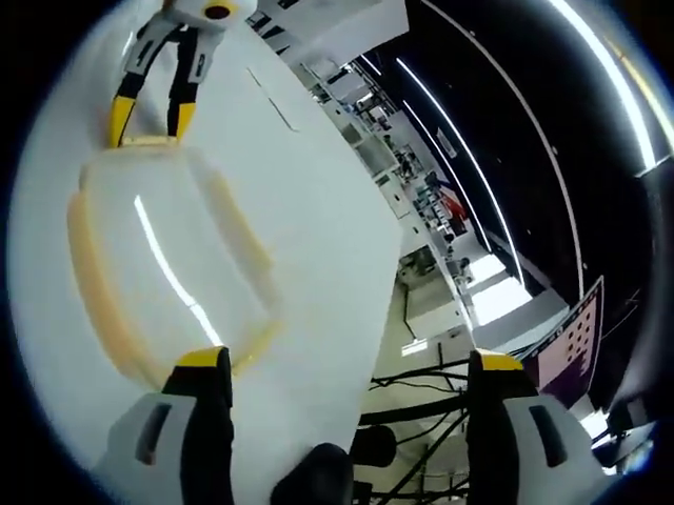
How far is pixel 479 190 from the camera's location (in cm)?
424.3

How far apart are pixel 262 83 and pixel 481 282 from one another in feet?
18.461

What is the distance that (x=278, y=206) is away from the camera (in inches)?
10.49

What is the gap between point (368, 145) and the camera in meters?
1.985

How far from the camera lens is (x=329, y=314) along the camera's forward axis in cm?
25.2

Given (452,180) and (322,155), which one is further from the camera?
(452,180)

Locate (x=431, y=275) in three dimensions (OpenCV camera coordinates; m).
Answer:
(1.253, 0.280, 3.212)

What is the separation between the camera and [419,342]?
276.8cm

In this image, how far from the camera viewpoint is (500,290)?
4.407 meters

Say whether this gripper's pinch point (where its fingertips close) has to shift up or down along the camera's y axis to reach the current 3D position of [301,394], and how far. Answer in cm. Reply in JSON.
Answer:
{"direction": "down", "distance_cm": 6.2}

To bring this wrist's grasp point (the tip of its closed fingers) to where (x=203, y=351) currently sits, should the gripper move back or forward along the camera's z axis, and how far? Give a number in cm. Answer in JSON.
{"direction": "back", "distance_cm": 4.8}

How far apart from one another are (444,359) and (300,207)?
3702 mm

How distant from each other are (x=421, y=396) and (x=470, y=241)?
3891 mm

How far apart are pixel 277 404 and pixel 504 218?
500.1cm

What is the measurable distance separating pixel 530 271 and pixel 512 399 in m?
5.149

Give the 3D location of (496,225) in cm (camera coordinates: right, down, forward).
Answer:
(347.6, -73.0, 437.1)

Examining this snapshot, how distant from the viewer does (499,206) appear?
374.3 cm

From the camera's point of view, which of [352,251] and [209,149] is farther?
[352,251]

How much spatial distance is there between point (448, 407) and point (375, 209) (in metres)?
0.600

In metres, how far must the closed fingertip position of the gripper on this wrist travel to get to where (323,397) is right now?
0.098

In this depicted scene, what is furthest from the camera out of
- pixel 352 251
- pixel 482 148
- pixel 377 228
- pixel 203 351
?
pixel 482 148

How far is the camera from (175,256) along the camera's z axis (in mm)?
121

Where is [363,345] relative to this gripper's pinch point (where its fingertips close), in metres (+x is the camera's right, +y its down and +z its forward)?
(0.009, 0.063, 0.152)

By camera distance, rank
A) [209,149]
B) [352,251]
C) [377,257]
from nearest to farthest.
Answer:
1. [209,149]
2. [352,251]
3. [377,257]

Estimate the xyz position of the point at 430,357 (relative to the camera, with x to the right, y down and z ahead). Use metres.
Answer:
(1.243, 1.531, 2.987)

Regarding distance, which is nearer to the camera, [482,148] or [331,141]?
[331,141]

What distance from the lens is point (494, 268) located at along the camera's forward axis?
4571mm
